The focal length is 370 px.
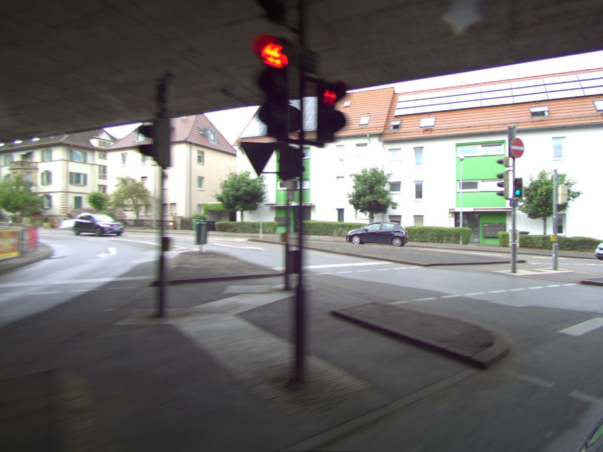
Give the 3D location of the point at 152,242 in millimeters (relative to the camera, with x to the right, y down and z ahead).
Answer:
(-8138, 859, 21002)

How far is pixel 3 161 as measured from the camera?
5587cm

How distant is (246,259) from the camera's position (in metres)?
11.8

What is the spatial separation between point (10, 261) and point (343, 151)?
2602 cm

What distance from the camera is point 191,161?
41653 mm

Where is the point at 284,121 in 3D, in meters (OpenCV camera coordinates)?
(-0.14, -0.87, 3.21)

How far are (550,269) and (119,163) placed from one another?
45.5 meters

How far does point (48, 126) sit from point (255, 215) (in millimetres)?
25358

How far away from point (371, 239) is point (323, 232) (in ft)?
25.0

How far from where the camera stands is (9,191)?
47.1 meters

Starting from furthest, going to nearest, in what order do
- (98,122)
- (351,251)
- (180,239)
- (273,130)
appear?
1. (180,239)
2. (351,251)
3. (98,122)
4. (273,130)

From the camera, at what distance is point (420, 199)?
3030 cm

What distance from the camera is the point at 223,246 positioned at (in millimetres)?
17674

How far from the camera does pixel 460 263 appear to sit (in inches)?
489

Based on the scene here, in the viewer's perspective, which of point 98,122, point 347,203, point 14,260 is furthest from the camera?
point 347,203

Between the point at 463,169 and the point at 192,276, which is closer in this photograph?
the point at 192,276

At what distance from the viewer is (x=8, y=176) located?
5571 centimetres

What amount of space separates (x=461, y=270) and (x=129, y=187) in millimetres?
36399

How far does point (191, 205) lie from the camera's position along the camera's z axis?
41580 mm

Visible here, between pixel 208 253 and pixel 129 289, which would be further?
pixel 208 253

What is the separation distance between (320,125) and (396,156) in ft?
96.6

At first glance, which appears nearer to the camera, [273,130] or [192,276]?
[273,130]

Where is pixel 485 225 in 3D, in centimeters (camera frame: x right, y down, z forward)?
(1412, -7, 2802)
